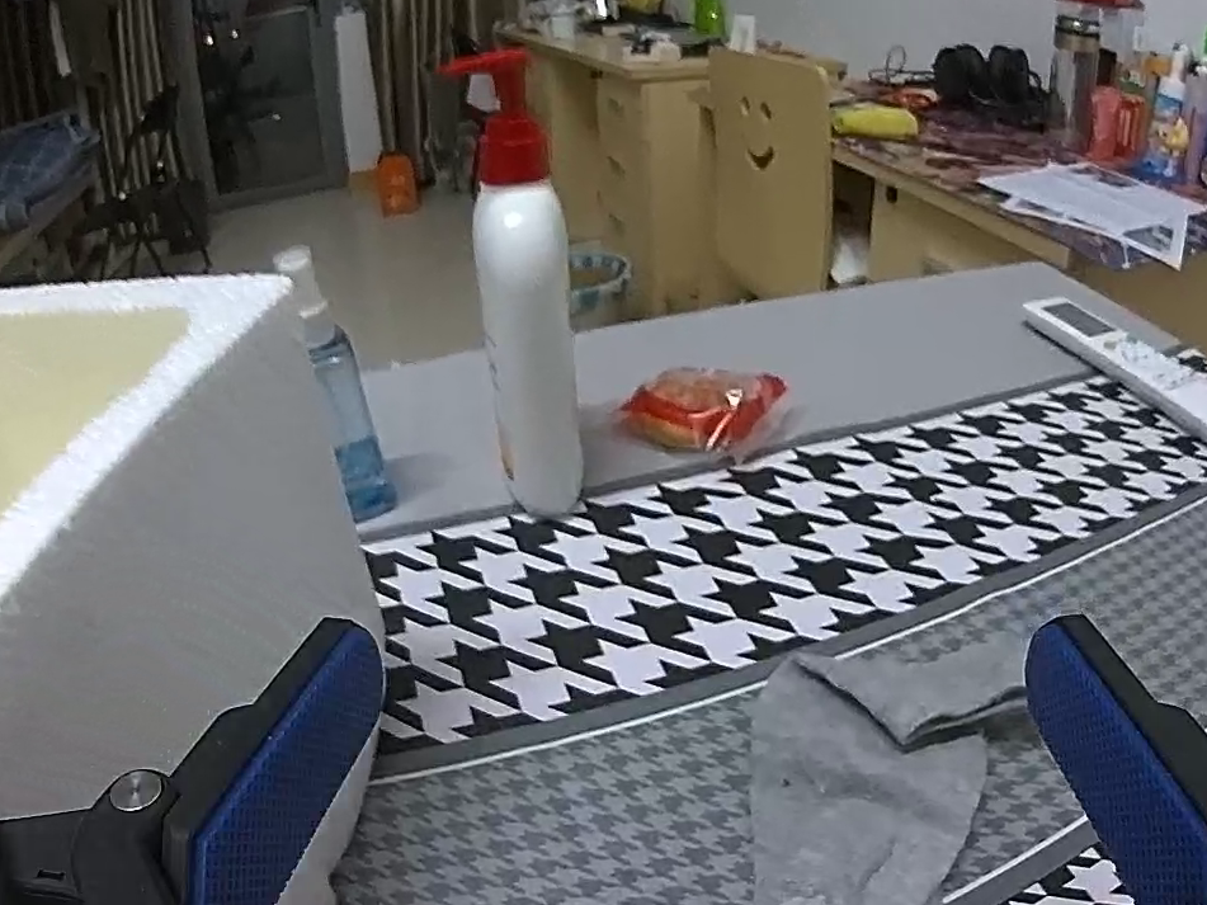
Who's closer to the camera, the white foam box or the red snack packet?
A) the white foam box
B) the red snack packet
A)

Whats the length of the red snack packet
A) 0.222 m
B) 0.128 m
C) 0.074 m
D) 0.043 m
C)

